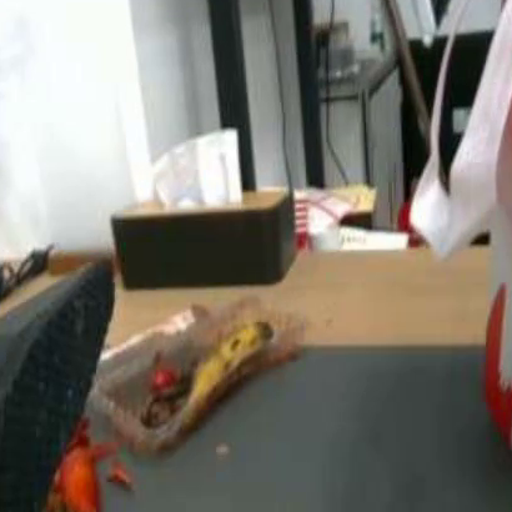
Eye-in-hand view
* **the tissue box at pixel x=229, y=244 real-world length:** 235 millimeters
